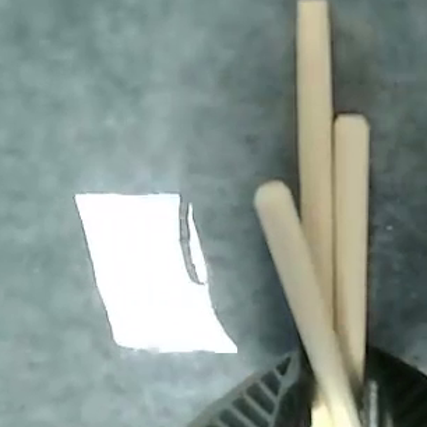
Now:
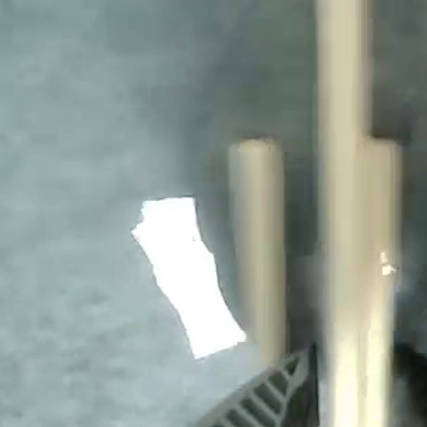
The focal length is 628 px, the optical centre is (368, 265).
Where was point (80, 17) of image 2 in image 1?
out of view
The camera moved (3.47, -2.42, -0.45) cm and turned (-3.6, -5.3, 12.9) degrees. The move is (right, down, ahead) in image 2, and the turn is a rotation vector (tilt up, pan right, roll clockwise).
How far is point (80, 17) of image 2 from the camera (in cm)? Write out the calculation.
In image 1: out of view, so can't triangulate
Estimated depth ≈ 8.7 cm
